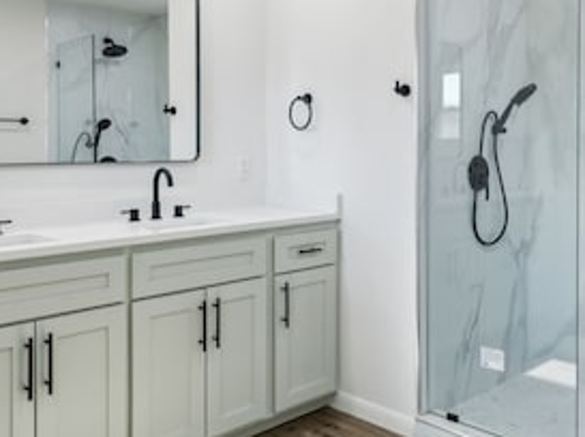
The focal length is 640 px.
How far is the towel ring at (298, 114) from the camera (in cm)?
335.1
